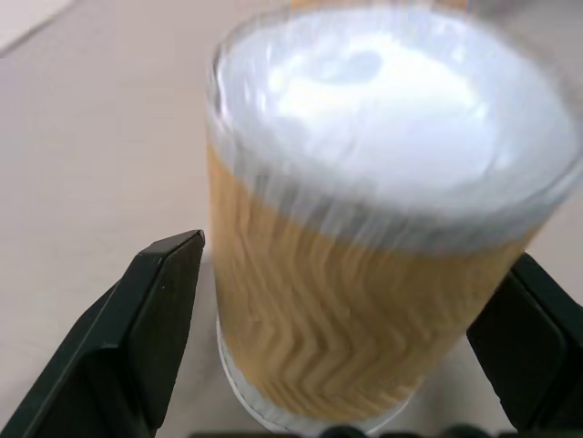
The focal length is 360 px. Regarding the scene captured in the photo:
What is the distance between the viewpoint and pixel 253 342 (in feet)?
0.234

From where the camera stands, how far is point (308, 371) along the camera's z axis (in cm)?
6.6

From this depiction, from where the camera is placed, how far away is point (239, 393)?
94 millimetres

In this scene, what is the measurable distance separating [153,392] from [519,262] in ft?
0.248

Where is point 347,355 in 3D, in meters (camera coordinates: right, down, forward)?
(0.010, 0.024, 0.062)

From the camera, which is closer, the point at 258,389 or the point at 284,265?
the point at 284,265

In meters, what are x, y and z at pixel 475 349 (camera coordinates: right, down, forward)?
(0.042, 0.029, 0.081)

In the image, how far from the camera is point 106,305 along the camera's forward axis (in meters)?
0.063

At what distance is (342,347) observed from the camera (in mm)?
61

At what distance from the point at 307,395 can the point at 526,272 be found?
5.0 cm

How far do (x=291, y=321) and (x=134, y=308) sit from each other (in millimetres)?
27

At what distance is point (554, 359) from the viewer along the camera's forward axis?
61 millimetres

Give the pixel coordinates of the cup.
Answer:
(363, 237)

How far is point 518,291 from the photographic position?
2.68 inches

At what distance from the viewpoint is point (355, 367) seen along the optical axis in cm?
6.4

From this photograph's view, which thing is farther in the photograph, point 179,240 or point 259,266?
point 179,240
